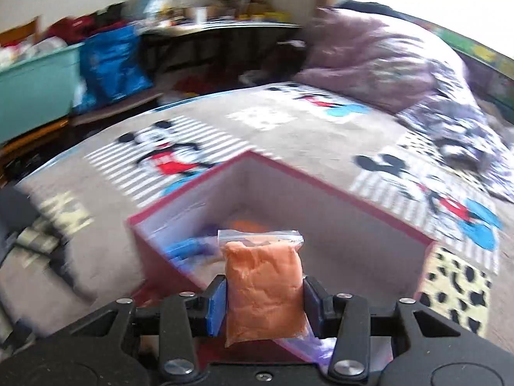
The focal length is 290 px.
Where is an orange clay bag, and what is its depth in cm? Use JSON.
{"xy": [262, 287], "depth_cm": 13.1}
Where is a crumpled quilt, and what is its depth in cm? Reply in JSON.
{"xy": [378, 62], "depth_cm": 91.3}
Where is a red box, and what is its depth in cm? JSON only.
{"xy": [185, 206], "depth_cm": 34.1}
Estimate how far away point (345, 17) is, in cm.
98.9
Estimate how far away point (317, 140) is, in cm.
67.4
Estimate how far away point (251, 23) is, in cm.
132.7
